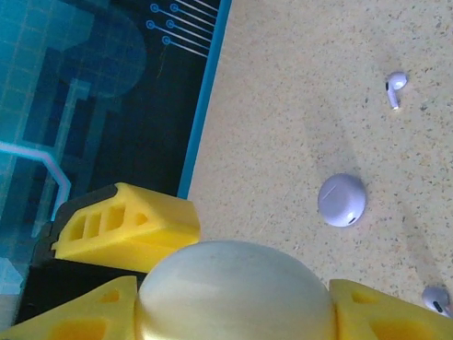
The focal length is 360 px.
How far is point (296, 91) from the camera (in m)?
0.460
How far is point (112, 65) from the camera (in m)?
0.702
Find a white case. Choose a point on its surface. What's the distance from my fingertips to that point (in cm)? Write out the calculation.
Where the fingertips would meet: at (238, 301), depth ≈ 9.3 cm
White case: at (237, 312), depth ≈ 7.8 cm
Forward = object depth - fingertip depth = 7.8 - 9.3 = -1.5 cm
Right of the fingertips ≈ -0.1 cm
Down from the fingertips ≈ -0.3 cm
Distance = √(forward² + right² + down²) = √((-1.5)² + (-0.1)² + (-0.3)²) = 1.5 cm
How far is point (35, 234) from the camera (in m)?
0.640
